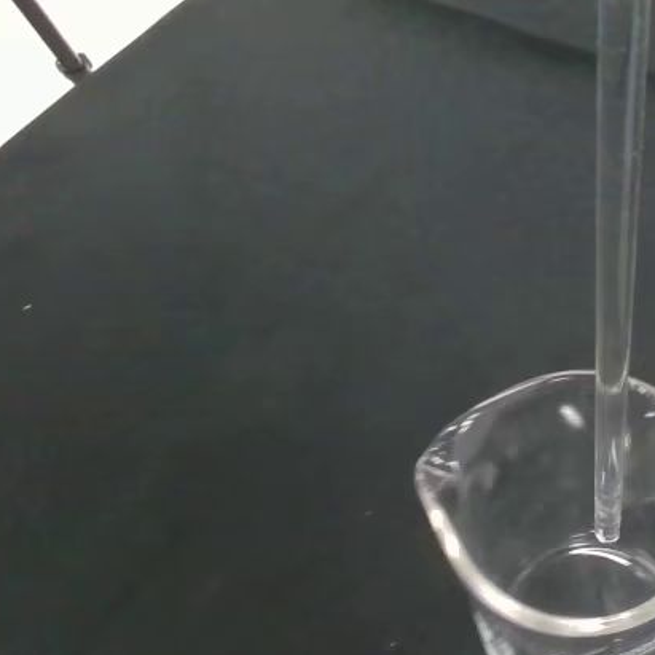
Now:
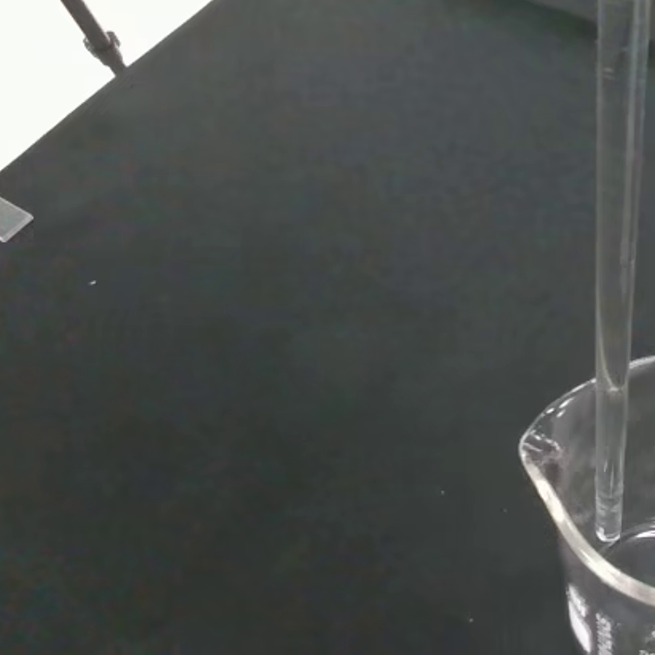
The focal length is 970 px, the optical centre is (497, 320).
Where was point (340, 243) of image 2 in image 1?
[275, 262]
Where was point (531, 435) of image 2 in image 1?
[430, 457]
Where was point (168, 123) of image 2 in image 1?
[108, 145]
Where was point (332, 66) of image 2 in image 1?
[274, 84]
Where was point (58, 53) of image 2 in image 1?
[29, 75]
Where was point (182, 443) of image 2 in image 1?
[110, 470]
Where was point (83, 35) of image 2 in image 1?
[55, 58]
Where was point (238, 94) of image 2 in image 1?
[179, 115]
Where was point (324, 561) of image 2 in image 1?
[248, 588]
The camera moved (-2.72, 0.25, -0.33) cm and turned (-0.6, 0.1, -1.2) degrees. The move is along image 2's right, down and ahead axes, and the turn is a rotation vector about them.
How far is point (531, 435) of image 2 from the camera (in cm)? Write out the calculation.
In image 1: (430, 457)
Lens distortion: small
Without the rotation = (430, 457) rotated by (0.6, -0.1, 1.2) degrees = (426, 445)
Disparity in x = 426 − 531 = -105 px
Pixels from centre = 426 − 497 = -71 px
Depth = (focal length × move right − pixels from centre × move ahead) ÷ disparity = (970 × (-2.72) − (-71) × (-0.33)) ÷ (-105) = (-2638.4 − 23.43) ÷ (-105) = -2661.83 ÷ (-105) = 25.4 cm
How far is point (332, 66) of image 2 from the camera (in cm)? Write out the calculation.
In image 1: (274, 84)
Lens distortion: small
Without the rotation = (274, 84) rotated by (0.6, -0.1, 1.2) degrees = (277, 68)
Disparity in x = 277 − 332 = -55 px
Pixels from centre = 277 − 497 = -220 px
Depth = (focal length × move right − pixels from centre × move ahead) ÷ disparity = (970 × (-2.72) − (-220) × (-0.33)) ÷ (-55) = (-2638.4 − 72.6) ÷ (-55) = -2711 ÷ (-55) = 49.3 cm
